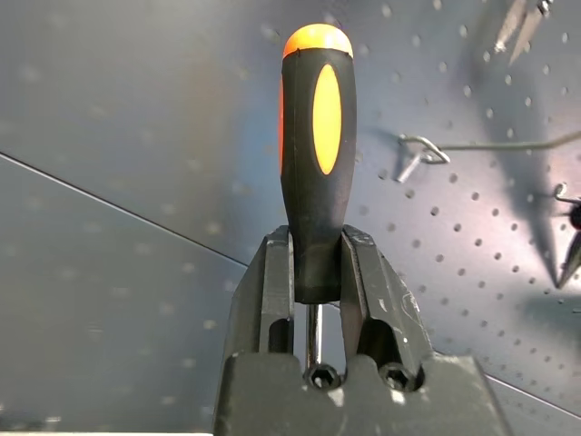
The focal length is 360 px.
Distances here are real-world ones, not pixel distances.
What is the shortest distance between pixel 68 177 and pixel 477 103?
9.13 inches

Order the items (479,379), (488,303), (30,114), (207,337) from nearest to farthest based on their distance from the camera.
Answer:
(479,379) → (30,114) → (207,337) → (488,303)

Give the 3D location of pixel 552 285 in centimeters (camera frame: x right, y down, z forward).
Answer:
(21.7, 5.8, 29.1)

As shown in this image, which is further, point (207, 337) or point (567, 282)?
point (567, 282)

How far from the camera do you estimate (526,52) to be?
22.9 centimetres

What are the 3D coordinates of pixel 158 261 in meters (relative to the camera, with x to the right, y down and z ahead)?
(-0.064, 0.022, 0.175)

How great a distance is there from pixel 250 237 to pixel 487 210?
0.17 metres

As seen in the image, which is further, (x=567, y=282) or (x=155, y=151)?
(x=567, y=282)

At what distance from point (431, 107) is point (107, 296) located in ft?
0.67

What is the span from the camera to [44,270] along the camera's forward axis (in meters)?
0.16

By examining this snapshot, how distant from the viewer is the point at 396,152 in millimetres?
212

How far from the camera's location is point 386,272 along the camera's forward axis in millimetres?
94

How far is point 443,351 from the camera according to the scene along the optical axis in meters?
0.27

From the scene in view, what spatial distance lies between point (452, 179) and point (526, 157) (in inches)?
2.64

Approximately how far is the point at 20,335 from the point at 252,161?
0.13 m

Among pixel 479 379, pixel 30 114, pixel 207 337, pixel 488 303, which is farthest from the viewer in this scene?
pixel 488 303

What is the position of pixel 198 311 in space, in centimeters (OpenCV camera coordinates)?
(-4.8, 5.0, 18.8)

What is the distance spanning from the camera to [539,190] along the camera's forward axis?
0.26 m

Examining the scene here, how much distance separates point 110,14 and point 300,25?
0.09 metres

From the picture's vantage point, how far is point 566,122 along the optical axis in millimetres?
256

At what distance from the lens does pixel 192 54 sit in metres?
0.16

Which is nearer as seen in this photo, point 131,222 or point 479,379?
point 479,379

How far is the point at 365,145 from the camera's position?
0.20 m
